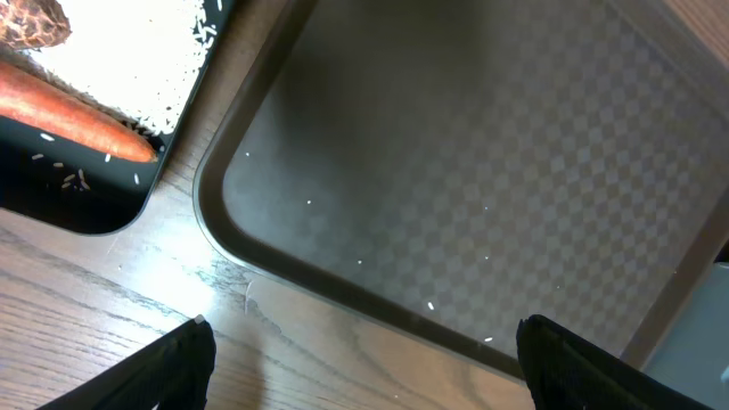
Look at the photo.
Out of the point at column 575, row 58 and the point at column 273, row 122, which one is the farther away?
the point at column 575, row 58
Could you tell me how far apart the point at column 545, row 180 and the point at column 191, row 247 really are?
approximately 0.259m
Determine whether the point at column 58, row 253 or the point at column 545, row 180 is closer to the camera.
the point at column 58, row 253
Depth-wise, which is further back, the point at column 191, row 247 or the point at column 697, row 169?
the point at column 697, row 169
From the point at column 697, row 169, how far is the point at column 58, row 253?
approximately 0.490m
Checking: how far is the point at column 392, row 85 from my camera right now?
approximately 0.243m
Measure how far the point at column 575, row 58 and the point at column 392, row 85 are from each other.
approximately 0.144m
